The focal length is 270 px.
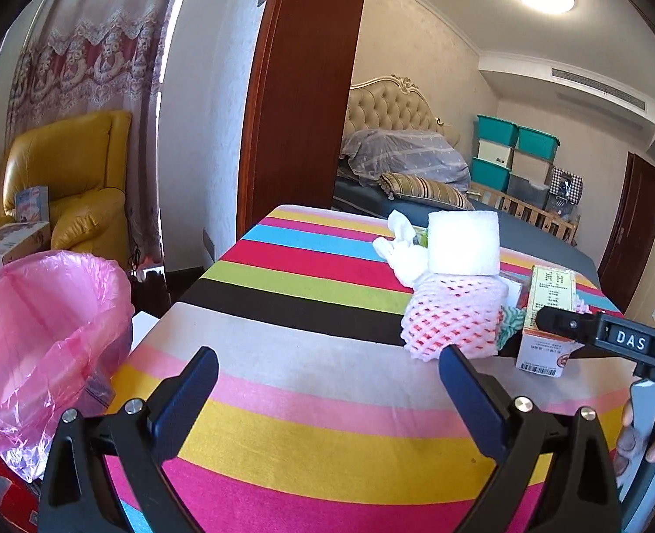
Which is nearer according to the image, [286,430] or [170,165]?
[286,430]

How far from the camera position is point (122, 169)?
982 mm

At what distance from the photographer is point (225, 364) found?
17.0 cm

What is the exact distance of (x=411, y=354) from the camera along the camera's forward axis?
0.662 feet

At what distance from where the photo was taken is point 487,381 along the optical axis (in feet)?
0.25

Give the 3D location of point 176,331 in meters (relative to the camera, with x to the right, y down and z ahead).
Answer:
(-0.121, 0.051, 0.187)

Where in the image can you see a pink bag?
(46,327)

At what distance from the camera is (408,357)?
19.8cm

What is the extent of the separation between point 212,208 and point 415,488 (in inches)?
46.73

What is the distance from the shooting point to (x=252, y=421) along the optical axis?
5.31 inches

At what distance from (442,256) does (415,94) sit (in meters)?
2.62

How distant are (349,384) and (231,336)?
3.81 inches

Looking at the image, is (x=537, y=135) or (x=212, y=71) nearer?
(x=212, y=71)

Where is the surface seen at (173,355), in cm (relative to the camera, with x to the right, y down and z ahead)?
(-11.3, 6.4, 16.6)

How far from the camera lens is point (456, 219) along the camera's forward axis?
196 mm

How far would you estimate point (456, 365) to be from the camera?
0.09 metres

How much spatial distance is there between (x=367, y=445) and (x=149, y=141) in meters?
1.62

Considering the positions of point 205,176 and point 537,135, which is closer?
point 205,176
